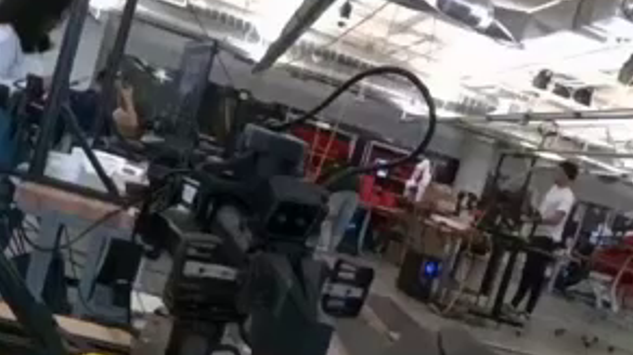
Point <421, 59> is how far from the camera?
488 cm.
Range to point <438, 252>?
475 cm.
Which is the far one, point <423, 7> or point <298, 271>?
Point <423, 7>.
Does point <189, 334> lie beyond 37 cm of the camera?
Yes.
